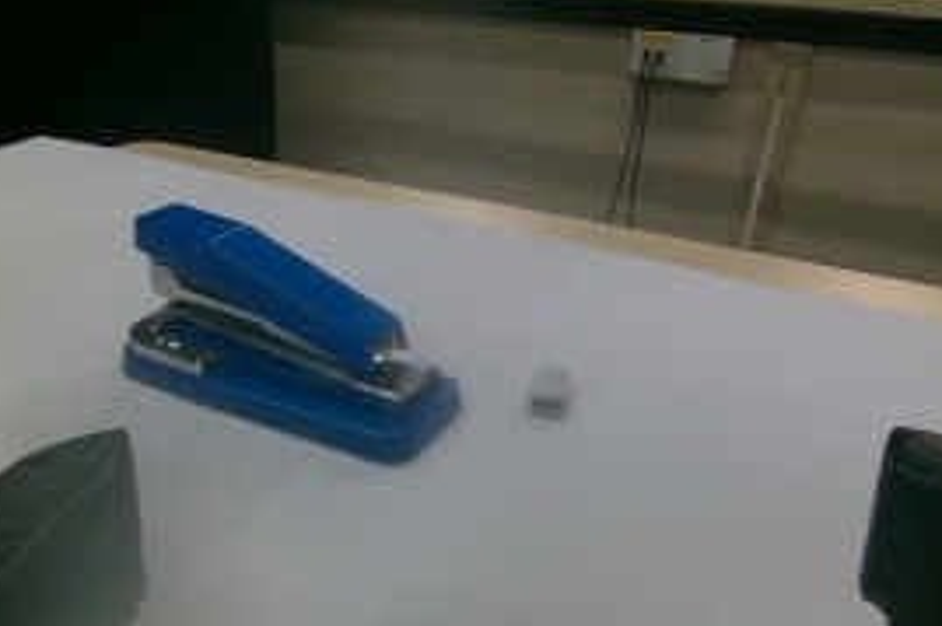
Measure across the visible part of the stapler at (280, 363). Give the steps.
Physical size ≈ 5.7 cm
Edges: (262, 420), (313, 267)
Size in the image = √((313 − 262)² + (420 − 267)²) = 161 px
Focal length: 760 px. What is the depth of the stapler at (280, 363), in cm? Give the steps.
Depth = focal length × physical size ÷ size in the image = 760 × 5.7 ÷ 161 = 26.9 cm
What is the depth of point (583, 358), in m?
0.32
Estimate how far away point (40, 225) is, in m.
0.44
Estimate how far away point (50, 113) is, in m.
0.96
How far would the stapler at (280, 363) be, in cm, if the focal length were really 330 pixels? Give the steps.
Depth = focal length × physical size ÷ size in the image = 330 × 5.7 ÷ 161 = 11.7 cm
